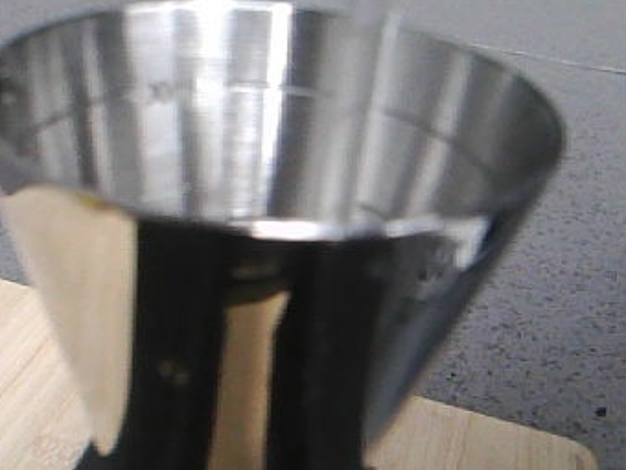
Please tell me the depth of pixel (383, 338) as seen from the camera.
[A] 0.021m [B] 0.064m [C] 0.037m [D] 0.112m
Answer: [B]
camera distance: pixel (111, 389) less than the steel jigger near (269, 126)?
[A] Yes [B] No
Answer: [A]
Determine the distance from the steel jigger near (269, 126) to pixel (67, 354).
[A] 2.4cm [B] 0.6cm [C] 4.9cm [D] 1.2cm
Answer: [C]
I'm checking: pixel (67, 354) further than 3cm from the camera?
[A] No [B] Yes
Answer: [B]
